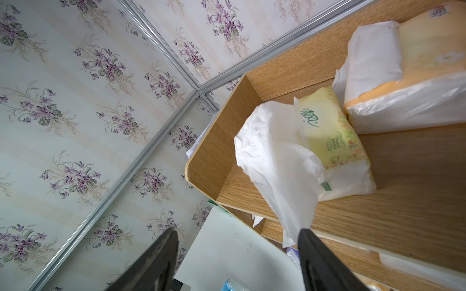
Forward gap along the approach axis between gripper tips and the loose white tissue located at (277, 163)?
Roughly 0.031 metres
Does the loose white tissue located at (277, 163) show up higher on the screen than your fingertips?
Yes
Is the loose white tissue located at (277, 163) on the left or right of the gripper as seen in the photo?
Right
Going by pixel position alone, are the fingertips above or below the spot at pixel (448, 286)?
Above
